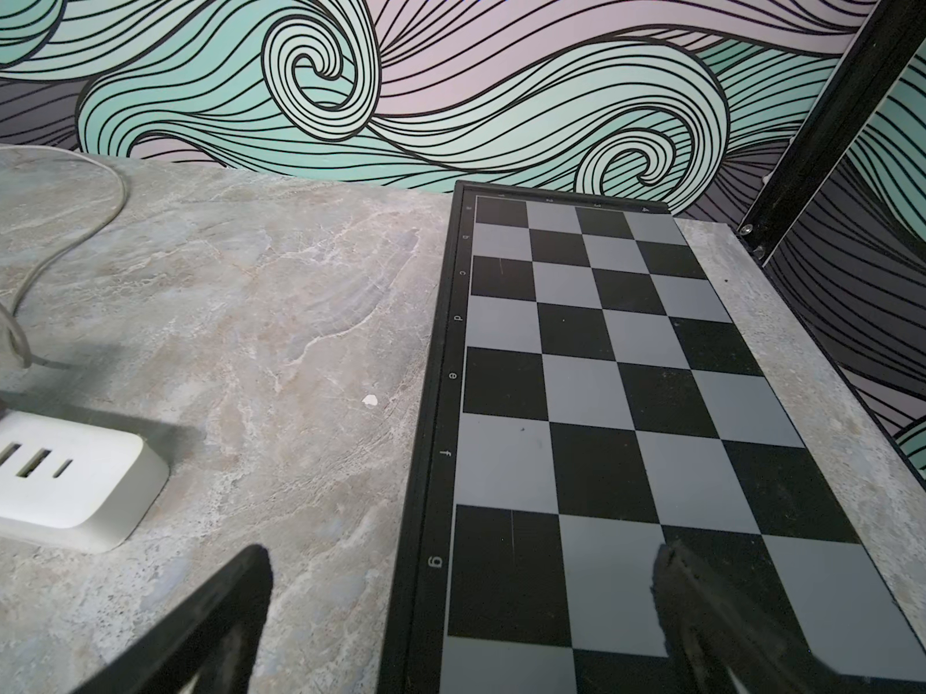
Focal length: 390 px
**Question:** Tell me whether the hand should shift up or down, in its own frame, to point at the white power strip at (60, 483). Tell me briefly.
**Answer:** Go down.

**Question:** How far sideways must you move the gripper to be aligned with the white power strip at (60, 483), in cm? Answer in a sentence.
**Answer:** The horizontal offset in the image from the tool tip to the white power strip at (60, 483) is 16.2 cm left.

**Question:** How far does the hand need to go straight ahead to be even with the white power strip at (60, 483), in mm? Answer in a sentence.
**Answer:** Projected onto the approach axis, the distance from the fingertips to the white power strip at (60, 483) comes to 54 mm.

